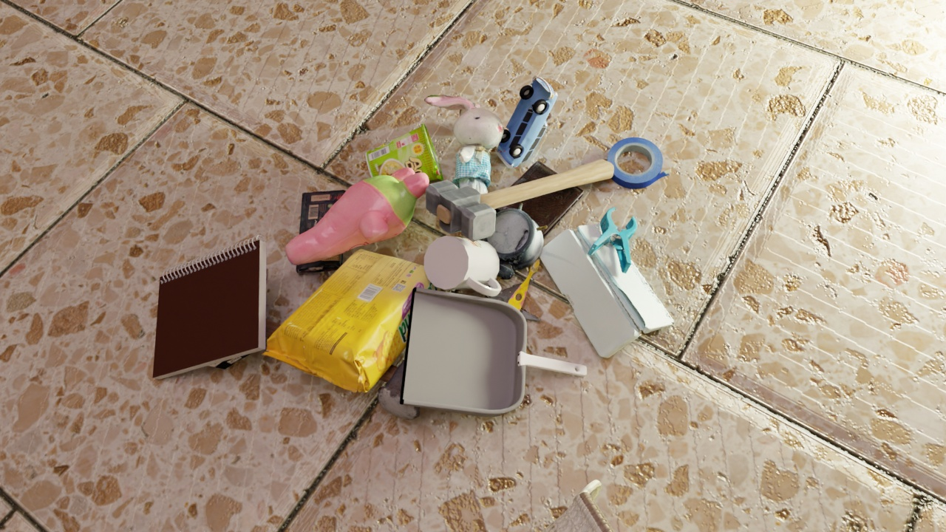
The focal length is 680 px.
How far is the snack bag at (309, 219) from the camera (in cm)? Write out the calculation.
Endpoints: (320, 191), (319, 272)
Physical span ≈ 13.2 cm
Span in the image = √((320 − 319)² + (272 − 191)²) = 81 px
Depth = focal length × physical span / span in the image = 680 × 13.2 / 81 = 110.8 cm
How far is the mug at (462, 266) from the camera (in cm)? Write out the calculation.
Endpoints: (423, 266), (500, 266)
Physical span ≈ 11.0 cm
Span in the image = 500 − 423 = 77 px
Depth = focal length × physical span / span in the image = 680 × 11.0 / 77 = 97.1 cm
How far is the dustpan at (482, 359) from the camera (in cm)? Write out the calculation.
Endpoints: (405, 346), (587, 372)
Physical span ≈ 25.2 cm
Span in the image = √((587 − 405)² + (372 − 346)²) = 184 px
Depth = focal length × physical span / span in the image = 680 × 25.2 / 184 = 93.1 cm
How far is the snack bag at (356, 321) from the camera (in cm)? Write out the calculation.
Endpoints: (377, 252), (322, 379)
Physical span ≈ 19.4 cm
Span in the image = √((377 − 322)² + (379 − 252)²) = 138 px
Depth = focal length × physical span / span in the image = 680 × 19.4 / 138 = 95.6 cm
